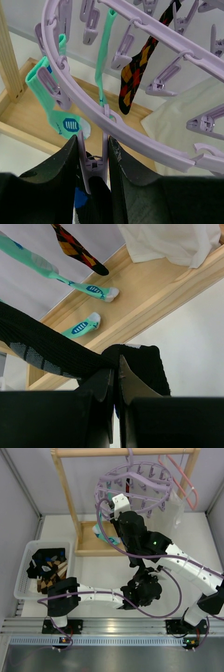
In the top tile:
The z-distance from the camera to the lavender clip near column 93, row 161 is 6 in.
